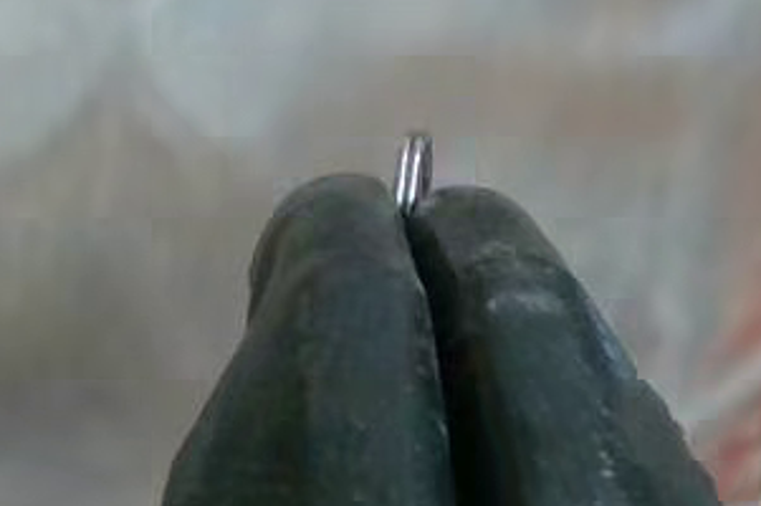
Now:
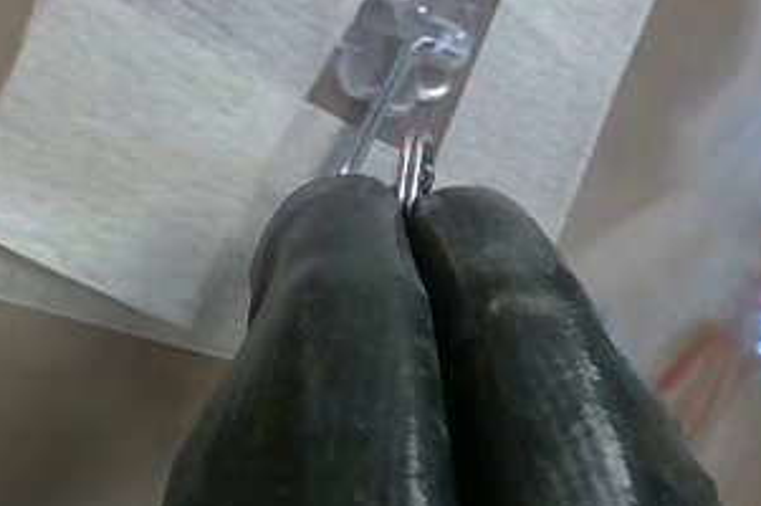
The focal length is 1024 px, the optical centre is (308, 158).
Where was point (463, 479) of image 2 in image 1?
on the gripper
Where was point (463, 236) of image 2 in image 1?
on the gripper
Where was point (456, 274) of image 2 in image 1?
on the gripper
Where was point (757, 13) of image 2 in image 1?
out of view
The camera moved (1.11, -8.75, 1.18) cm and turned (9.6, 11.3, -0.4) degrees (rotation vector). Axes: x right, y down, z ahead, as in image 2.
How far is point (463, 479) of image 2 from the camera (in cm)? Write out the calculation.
Match in image 1: it moves with the camera, so can't triangulate
Depth by eye ≈ 6.1 cm
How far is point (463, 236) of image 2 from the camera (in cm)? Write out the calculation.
Match in image 1: it moves with the camera, so can't triangulate
Depth by eye ≈ 9.3 cm
